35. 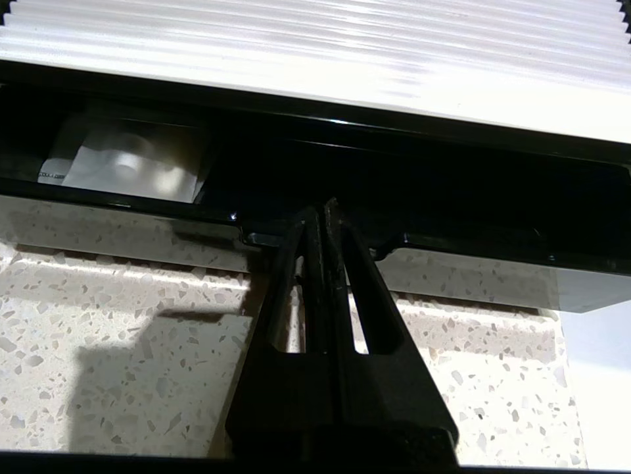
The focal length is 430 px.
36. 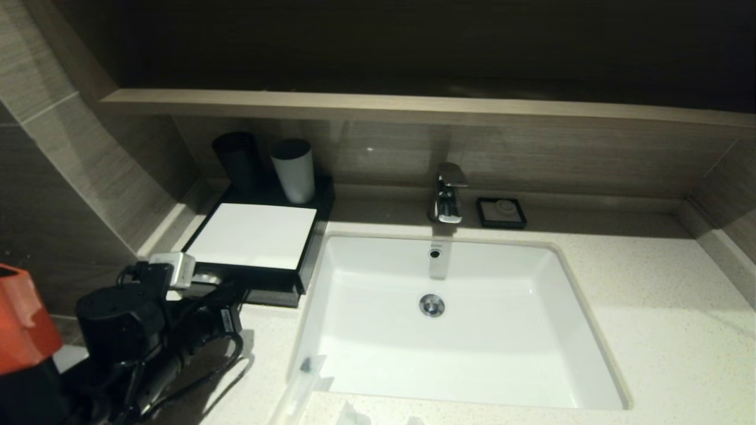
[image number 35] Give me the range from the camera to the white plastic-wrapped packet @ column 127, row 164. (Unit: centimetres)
That's 13.7cm.
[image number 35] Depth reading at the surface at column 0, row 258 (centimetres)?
Roughly 15.2cm from the viewpoint.
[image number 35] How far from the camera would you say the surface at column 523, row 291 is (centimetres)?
Looks like 14.6cm.
